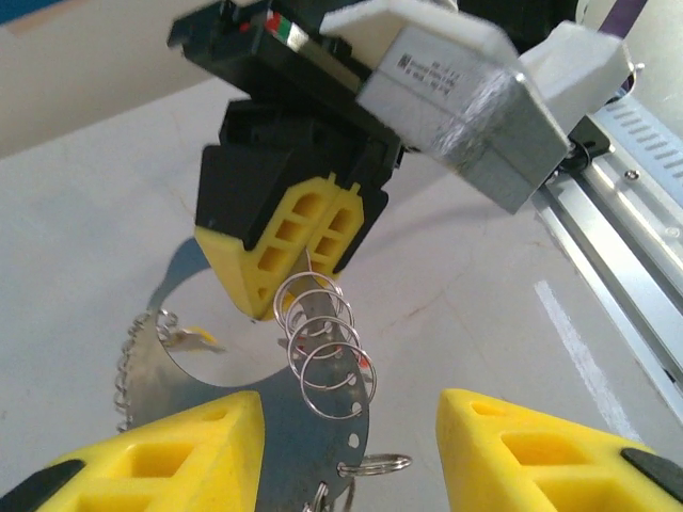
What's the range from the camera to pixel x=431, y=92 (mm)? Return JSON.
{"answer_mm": 90}

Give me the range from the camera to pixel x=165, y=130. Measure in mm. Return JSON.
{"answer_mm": 531}

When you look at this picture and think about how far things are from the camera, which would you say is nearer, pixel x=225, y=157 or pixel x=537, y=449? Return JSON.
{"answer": "pixel x=537, y=449"}

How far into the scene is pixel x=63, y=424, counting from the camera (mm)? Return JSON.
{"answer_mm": 335}

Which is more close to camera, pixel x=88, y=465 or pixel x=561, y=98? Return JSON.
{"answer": "pixel x=88, y=465"}

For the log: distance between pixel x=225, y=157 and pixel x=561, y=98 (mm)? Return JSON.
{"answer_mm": 111}

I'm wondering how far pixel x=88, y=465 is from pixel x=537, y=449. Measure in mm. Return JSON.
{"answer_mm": 72}

